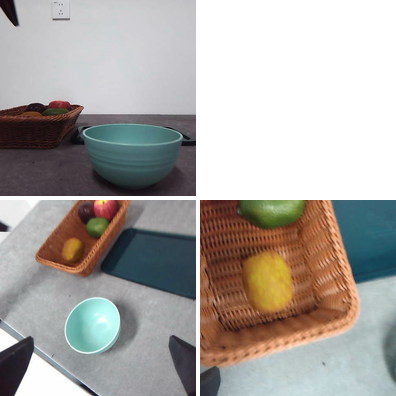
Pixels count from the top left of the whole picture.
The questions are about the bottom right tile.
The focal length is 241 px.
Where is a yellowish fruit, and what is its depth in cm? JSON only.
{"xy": [267, 281], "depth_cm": 26.8}
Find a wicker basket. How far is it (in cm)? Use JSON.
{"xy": [335, 286], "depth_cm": 29.7}
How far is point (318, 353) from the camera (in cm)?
32.8
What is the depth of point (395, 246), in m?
0.385
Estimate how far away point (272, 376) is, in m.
0.307
